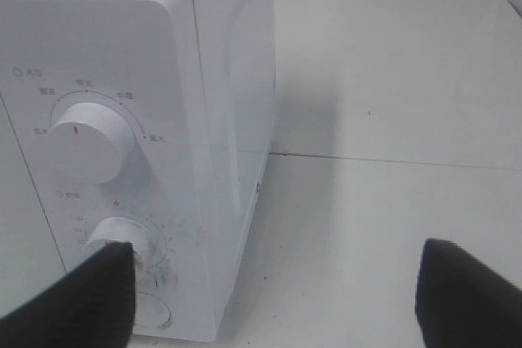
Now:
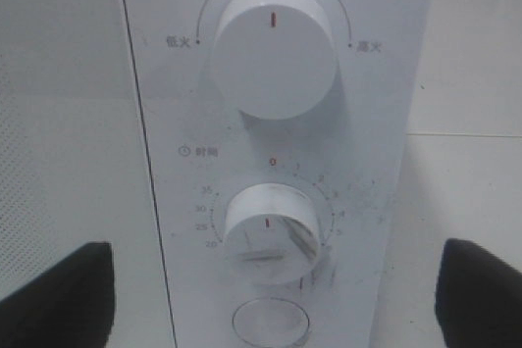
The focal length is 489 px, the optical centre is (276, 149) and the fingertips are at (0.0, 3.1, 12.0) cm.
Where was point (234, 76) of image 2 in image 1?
[62, 158]
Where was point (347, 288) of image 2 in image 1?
[189, 289]
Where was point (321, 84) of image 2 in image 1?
[114, 166]
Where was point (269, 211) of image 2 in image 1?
[107, 237]
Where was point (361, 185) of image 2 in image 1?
[178, 221]
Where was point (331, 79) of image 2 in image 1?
[120, 163]
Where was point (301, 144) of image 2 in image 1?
[131, 194]
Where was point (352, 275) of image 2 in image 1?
[189, 280]
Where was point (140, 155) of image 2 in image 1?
[33, 194]
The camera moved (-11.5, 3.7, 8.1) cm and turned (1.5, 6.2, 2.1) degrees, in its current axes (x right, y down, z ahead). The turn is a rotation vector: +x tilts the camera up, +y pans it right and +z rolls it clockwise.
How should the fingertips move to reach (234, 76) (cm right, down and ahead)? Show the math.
Same point in image 1: (62, 158)
Lens distortion: small
Without the rotation = (62, 158) rotated by (-1.5, -6.2, -2.1) degrees = (-4, 181)
Disparity in x = -4 - 234 = -238 px
Pixels from centre = -4 - 276 = -280 px
Depth = (focal length * move right - pixels from centre * move ahead) / disparity = (489 * (-11.5) - (-280) * 8.1) / (-238) = (-5623.5 - (-2268)) / (-238) = -3355.5 / (-238) = 14.1 cm
Right of the camera = (x - centre x) * depth / focal length = (234 - 276) * 14.1 / 489 = -1.2 cm
Down from the camera = (y - centre y) * depth / focal length = (76 - 149) * 14.1 / 489 = -2.1 cm
From the fingertips = (right, down, depth) - fingertips = (-1.2, -2.1, 14.1) - (0.0, 3.1, 12.0) = (-1.2, -5.2, 2.1) cm
Would the fingertips close on that exact spot? no
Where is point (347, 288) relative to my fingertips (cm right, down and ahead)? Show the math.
Same point in image 1: (189, 289)
Lens distortion: small
Without the rotation = (189, 289) rotated by (-1.5, -6.2, -2.1) degrees = (138, 311)
Disparity in x = 138 - 347 = -209 px
Pixels from centre = 138 - 276 = -138 px
Depth = (focal length * move right - pixels from centre * move ahead) / disparity = (489 * (-11.5) - (-138) * 8.1) / (-209) = (-5623.5 - (-1117.8)) / (-209) = -4505.7 / (-209) = 21.6 cm
Right of the camera = (x - centre x) * depth / focal length = (347 - 276) * 21.6 / 489 = 3.1 cm
Down from the camera = (y - centre y) * depth / focal length = (288 - 149) * 21.6 / 489 = 6.1 cm
From the fingertips = (right, down, depth) - fingertips = (3.1, 6.1, 21.6) - (0.0, 3.1, 12.0) = (3.1, 3.0, 9.6) cm
Would the fingertips close on that exact spot? no
